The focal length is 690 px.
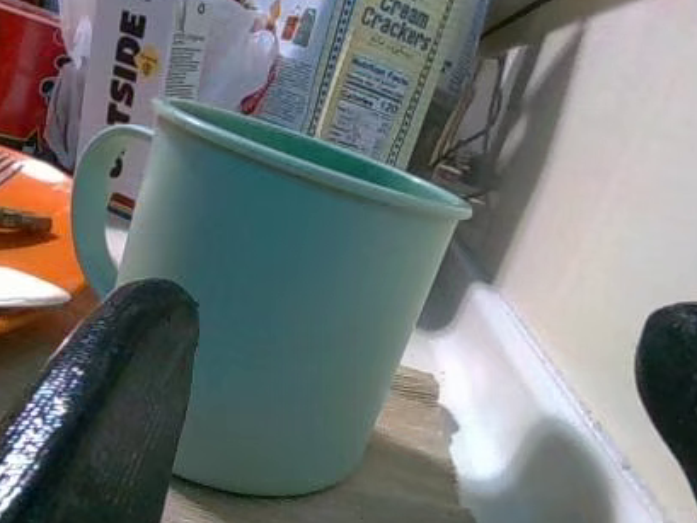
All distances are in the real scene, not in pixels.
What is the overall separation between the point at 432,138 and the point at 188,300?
342 mm

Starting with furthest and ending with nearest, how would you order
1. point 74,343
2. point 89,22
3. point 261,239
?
1. point 89,22
2. point 261,239
3. point 74,343

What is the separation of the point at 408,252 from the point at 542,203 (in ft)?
0.512

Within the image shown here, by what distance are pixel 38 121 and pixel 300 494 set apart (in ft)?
0.998

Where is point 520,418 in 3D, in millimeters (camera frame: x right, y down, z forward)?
(52, 48, 207)

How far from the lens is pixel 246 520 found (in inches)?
5.77

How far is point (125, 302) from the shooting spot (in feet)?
0.284

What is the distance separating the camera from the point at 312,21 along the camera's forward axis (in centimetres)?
35.4

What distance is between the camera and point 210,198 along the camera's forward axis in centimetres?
14.9

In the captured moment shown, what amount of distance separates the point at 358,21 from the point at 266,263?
23.2cm

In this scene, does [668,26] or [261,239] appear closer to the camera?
[261,239]

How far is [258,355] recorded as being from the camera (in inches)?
6.19

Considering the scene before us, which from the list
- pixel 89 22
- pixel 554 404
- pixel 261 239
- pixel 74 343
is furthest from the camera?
pixel 89 22

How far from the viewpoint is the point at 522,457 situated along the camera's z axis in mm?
192

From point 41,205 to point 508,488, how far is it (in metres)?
0.207

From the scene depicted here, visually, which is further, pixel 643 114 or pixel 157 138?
pixel 643 114

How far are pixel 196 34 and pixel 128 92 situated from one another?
4.4cm

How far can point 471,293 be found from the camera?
325 millimetres

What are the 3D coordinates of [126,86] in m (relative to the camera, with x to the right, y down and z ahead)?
(-0.108, -0.086, 0.338)

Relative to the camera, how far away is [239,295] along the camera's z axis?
0.154m

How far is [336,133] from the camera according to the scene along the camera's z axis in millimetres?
363

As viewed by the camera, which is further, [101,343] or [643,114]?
[643,114]

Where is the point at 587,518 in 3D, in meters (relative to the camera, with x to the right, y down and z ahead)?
(0.054, 0.058, 0.152)
